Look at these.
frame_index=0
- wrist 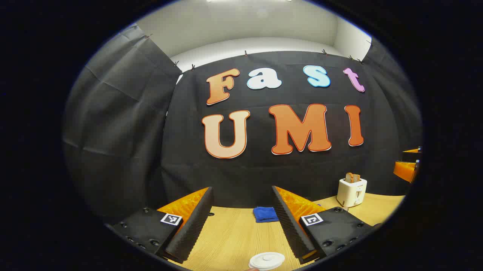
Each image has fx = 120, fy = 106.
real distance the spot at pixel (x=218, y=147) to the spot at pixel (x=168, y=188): 504 mm.
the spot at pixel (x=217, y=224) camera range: 446 mm.
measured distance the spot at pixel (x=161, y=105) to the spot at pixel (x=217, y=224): 950 mm.
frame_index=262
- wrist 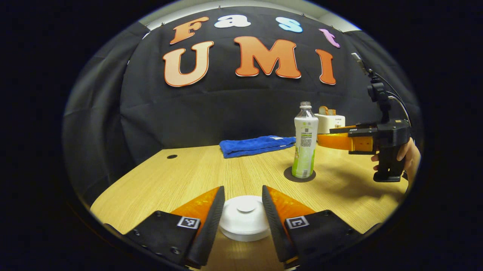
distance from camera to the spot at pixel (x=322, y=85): 557 mm.
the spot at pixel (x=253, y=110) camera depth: 632 mm.
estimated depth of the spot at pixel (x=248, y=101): 612 mm.
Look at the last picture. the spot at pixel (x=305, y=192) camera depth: 235 mm.
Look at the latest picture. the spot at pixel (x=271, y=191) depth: 125 mm.
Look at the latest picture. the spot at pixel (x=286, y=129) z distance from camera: 680 mm.
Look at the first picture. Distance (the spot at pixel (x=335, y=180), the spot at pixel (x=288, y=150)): 422 mm.
